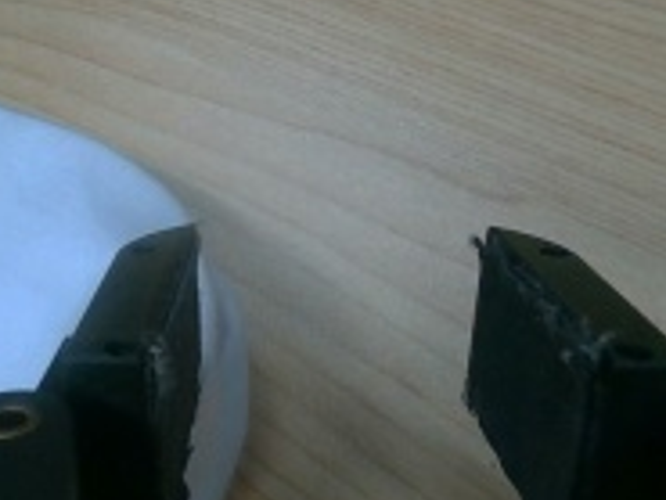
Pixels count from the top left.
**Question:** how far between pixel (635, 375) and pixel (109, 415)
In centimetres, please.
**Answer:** about 4.8 cm

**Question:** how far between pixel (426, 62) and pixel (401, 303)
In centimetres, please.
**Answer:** about 5.7 cm

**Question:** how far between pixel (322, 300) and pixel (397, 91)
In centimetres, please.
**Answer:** about 5.1 cm

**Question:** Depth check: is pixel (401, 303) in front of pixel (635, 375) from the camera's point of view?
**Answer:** no

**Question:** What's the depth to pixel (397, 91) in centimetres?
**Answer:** about 17.2 cm

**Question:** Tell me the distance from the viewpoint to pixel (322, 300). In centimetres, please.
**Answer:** about 15.4 cm

